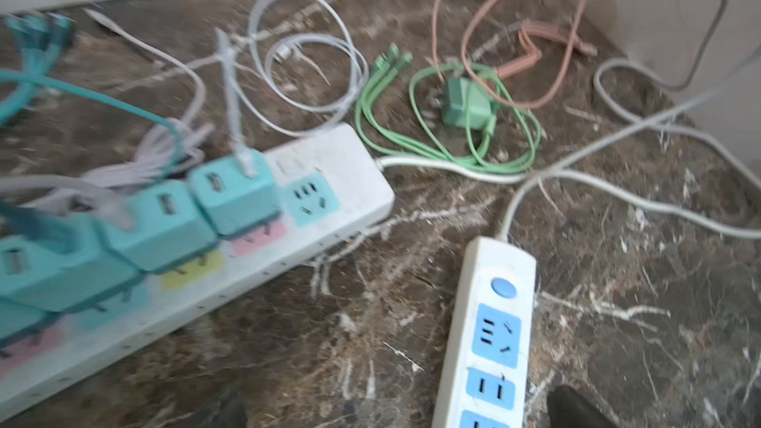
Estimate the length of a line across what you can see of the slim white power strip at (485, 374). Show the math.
True span: about 5.7 cm
Edge pixels: (442, 368), (526, 380)
Span in pixels = sqrt((526 - 442)^2 + (380 - 368)^2) = 85 px
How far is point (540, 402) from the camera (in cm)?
23.4
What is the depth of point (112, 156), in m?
0.238
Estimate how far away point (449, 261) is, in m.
0.263
